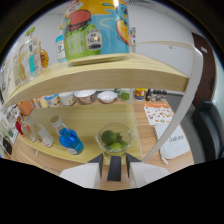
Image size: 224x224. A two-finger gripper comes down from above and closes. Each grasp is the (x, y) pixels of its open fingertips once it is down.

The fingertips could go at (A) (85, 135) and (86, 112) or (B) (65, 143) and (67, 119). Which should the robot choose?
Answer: B

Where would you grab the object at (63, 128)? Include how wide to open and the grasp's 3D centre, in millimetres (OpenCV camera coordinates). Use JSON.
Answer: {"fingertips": [[58, 141], [69, 121]], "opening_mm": 44, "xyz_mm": [-83, 32, 132]}

